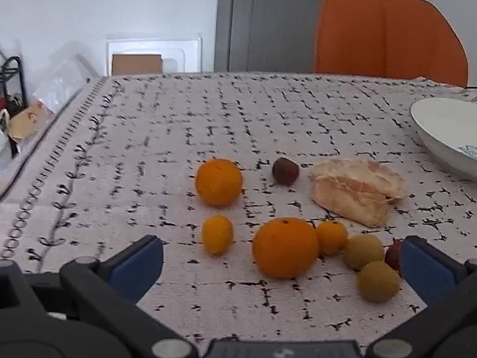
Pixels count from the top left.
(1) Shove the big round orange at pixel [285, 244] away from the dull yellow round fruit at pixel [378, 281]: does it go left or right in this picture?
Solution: left
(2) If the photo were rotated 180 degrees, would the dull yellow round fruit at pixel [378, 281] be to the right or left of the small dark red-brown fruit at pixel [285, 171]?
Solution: left
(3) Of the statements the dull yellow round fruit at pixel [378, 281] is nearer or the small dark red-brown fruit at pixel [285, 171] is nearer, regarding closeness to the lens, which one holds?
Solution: the dull yellow round fruit is nearer
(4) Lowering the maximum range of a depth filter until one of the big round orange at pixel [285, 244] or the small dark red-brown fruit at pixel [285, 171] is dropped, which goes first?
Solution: the small dark red-brown fruit
